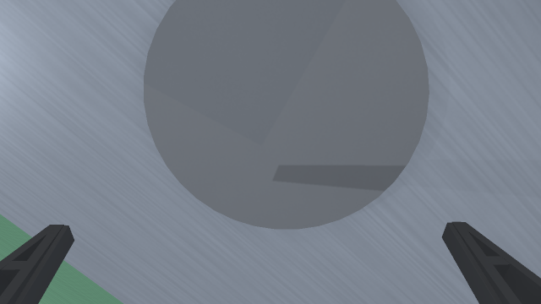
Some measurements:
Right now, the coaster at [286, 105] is 4.1 cm from the gripper tips.
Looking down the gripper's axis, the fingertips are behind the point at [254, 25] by 3.8 cm.
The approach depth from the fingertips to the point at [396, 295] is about 1.6 cm.
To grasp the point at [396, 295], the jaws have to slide right.
